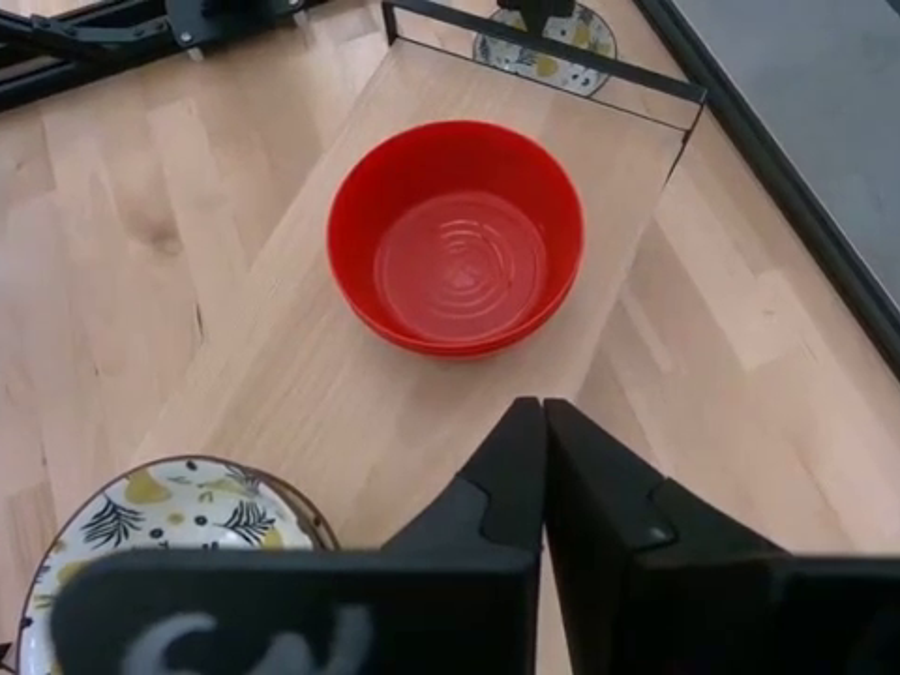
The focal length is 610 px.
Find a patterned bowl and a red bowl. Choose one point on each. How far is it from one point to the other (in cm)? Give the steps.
Patterned bowl: pixel (188, 503), depth ≈ 23.6 cm
Red bowl: pixel (454, 225), depth ≈ 33.5 cm
Difference in the image plane ≈ 15.9 cm
Depth difference = 33.5 - 23.6 = 9.9 cm
Total distance = √(difference in the image plane² + depth difference²) = √(15.9² + 9.9²) = 18.7 cm
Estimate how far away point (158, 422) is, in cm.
33.5
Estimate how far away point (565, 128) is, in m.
0.38
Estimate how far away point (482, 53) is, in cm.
38.9
